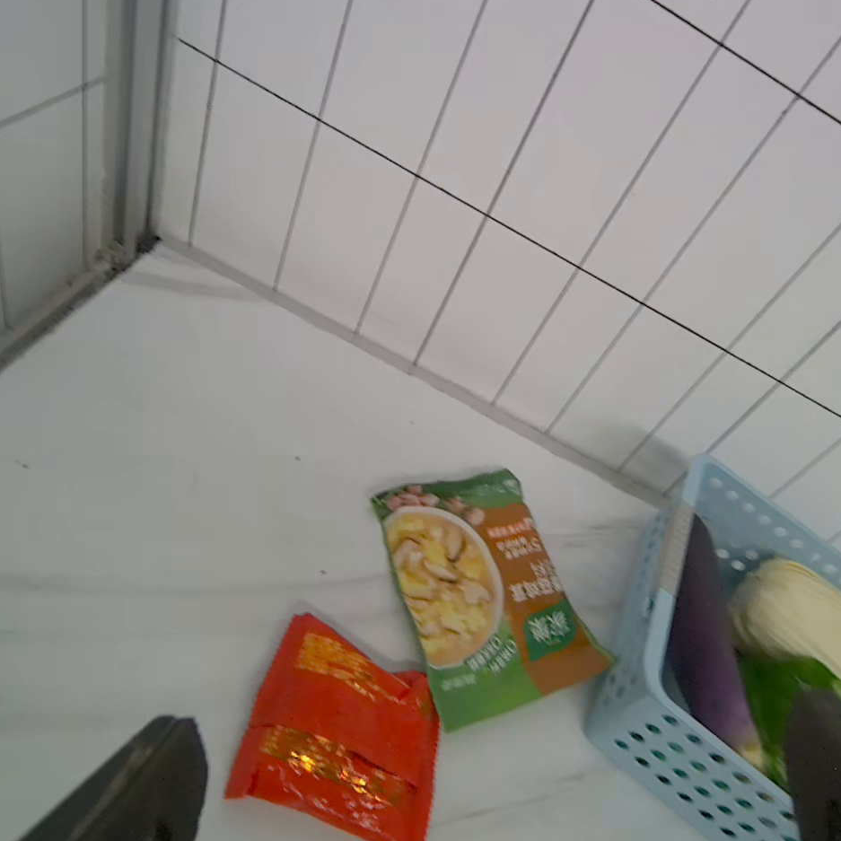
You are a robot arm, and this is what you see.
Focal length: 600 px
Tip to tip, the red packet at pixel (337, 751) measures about 0.09 metres.
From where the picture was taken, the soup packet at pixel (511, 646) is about 0.37 metres away.
